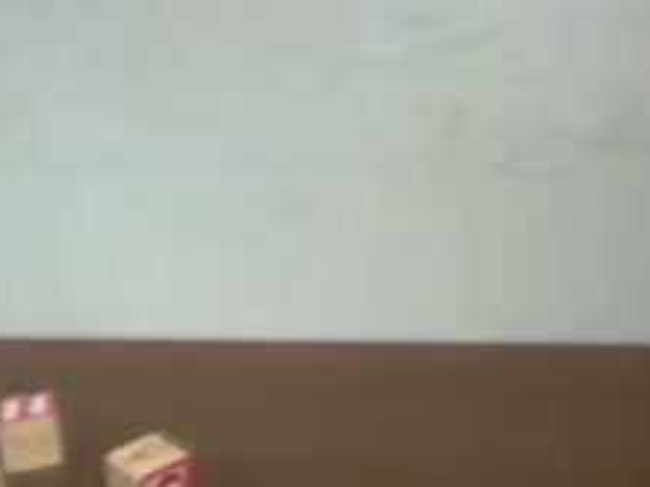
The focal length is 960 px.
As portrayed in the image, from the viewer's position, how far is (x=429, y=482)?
0.479m

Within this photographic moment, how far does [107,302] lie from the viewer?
653mm

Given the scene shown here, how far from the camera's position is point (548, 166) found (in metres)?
0.592

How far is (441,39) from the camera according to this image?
22.59 inches

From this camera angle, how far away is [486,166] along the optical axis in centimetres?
59.6

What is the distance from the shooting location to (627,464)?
48.9 cm

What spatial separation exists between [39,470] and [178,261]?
0.185m

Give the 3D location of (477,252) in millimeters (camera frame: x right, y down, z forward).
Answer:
(96, 7, 615)

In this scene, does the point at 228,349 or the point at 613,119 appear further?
the point at 228,349

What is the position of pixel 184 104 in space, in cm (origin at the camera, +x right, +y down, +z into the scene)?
(-8.7, -8.5, 60.2)

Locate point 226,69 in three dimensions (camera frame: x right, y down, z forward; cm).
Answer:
(-6.0, -10.4, 59.3)

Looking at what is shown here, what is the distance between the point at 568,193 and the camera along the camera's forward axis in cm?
59.6

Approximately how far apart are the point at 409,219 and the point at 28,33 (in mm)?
261

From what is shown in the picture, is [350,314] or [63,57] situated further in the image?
[350,314]

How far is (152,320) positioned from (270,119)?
164 millimetres

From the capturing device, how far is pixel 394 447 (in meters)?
0.512

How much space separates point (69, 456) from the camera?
51.1 cm

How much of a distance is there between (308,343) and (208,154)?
14.1cm

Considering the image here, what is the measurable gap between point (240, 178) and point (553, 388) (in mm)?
233

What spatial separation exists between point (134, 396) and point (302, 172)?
0.174 metres
